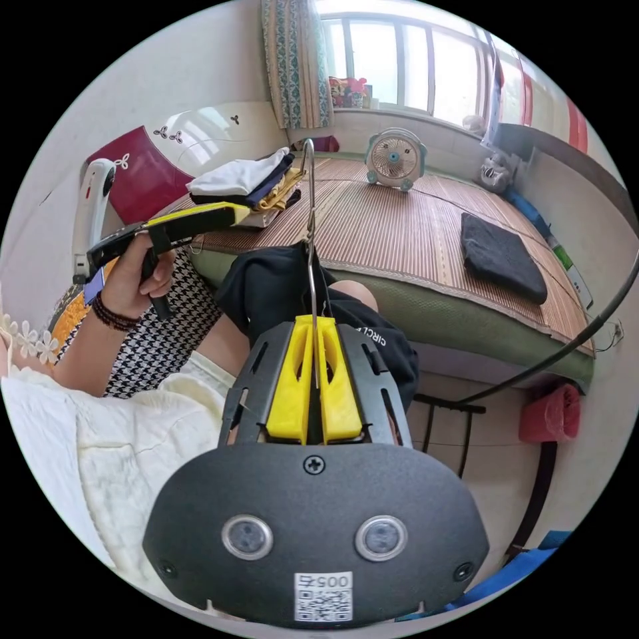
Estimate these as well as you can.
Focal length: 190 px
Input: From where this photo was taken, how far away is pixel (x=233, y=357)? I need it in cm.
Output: It's 35.7cm away.
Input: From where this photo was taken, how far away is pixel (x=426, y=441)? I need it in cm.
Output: It's 73.0cm away.
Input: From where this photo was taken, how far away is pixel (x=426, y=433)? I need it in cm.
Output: It's 75.0cm away.
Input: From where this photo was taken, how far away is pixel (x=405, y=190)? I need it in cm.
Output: It's 83.3cm away.
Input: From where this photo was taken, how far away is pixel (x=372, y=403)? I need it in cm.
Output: It's 6.8cm away.
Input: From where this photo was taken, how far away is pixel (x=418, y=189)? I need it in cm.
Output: It's 89.7cm away.
